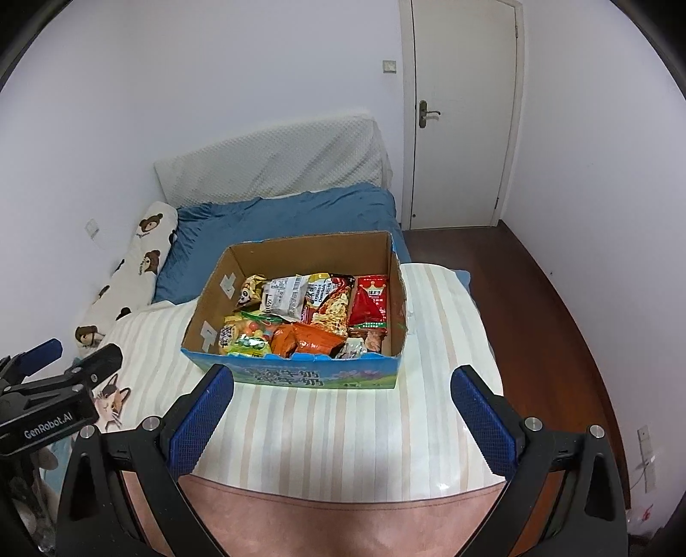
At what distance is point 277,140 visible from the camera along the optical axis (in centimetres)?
140.7

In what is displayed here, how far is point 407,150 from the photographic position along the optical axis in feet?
4.941

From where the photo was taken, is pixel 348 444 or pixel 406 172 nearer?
pixel 348 444

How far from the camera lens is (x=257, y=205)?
5.038 feet

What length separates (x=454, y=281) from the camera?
21.32 inches

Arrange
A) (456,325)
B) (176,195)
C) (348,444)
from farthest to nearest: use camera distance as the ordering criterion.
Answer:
(176,195)
(456,325)
(348,444)

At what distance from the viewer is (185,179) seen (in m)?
1.487

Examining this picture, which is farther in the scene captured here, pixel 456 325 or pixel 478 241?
pixel 478 241

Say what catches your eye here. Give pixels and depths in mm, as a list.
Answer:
- blue sheet [279,219]: 1406 mm
- white padded headboard [275,163]: 1496 mm
- shut white door [463,112]: 1278 mm
- striped cloth-covered table [326,433]: 350 mm
- cardboard box [296,257]: 520 mm

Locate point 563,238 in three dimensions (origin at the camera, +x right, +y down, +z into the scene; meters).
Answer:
(1.401, -0.336, 1.195)

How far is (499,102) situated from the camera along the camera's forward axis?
118.4 centimetres

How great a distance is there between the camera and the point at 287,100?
1.258m

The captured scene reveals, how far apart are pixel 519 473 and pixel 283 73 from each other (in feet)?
5.758

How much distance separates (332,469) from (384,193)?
1414mm

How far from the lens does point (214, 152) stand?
1406 mm

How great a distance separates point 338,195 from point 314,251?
1.093m

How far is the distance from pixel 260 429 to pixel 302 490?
118mm

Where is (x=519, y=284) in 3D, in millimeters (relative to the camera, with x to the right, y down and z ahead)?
(1214, -46, 1496)
